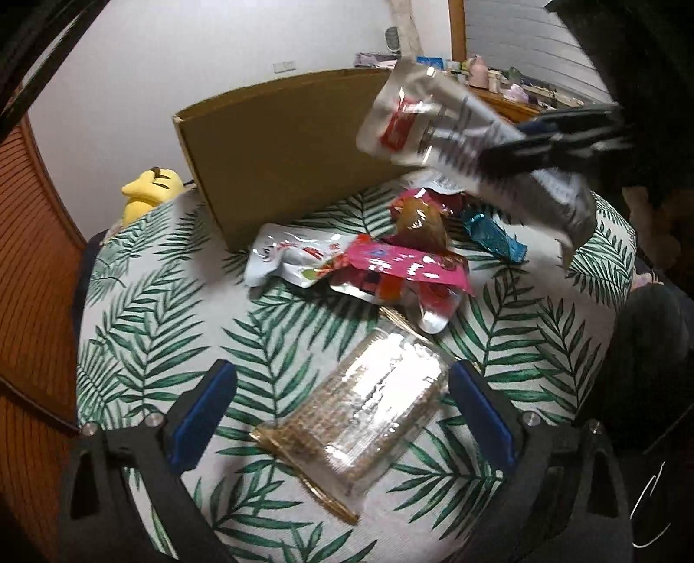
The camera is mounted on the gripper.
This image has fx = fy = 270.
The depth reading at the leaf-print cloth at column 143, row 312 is 0.182 metres.
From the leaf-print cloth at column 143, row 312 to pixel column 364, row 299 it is 0.188 metres.
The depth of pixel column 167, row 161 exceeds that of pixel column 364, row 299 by 1.270 metres.
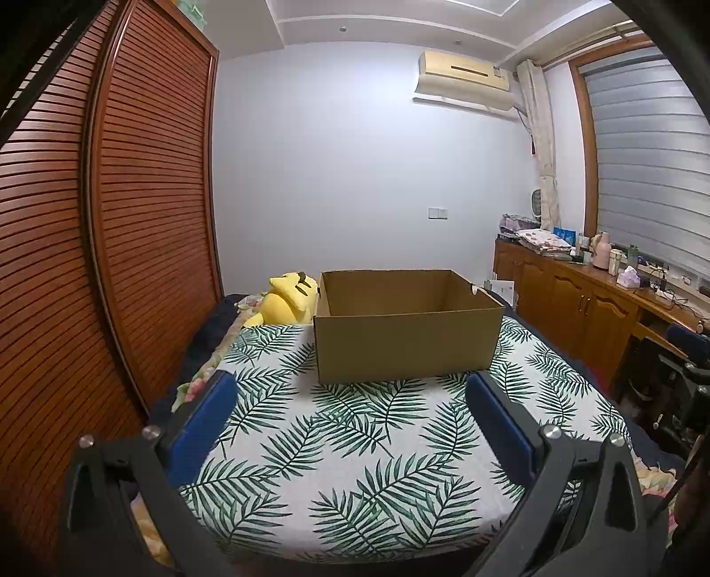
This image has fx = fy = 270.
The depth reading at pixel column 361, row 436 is 0.319 metres.
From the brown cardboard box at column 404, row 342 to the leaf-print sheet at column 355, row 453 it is 0.180 metres.
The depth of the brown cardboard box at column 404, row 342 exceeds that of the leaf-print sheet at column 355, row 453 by 0.110 metres.
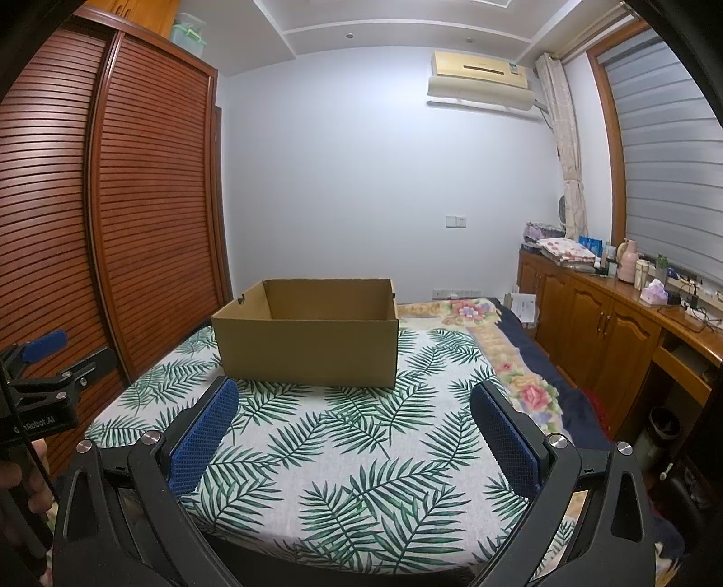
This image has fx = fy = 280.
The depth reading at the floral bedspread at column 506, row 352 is 0.994 metres.
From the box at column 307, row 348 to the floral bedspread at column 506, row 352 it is 0.907 metres.
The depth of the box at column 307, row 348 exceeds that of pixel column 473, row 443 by 0.118 metres.
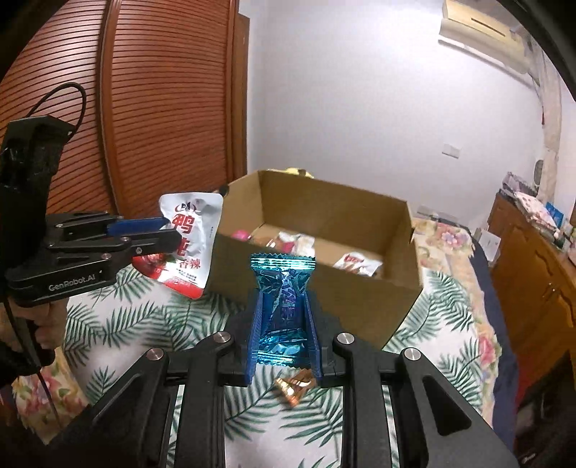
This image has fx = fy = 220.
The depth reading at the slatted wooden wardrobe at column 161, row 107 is 0.689 metres.
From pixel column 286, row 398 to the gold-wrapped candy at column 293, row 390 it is 0.020 metres.
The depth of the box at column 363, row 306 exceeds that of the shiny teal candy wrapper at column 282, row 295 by 0.099 metres.
